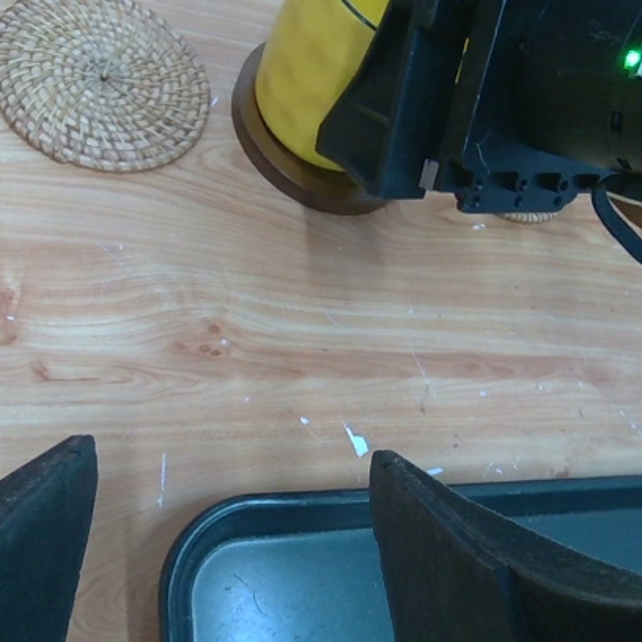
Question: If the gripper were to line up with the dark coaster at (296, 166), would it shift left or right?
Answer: right

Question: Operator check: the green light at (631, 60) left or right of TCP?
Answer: right

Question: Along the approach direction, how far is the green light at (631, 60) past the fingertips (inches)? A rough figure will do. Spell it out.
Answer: three inches

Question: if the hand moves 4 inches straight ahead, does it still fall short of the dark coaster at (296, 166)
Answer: yes

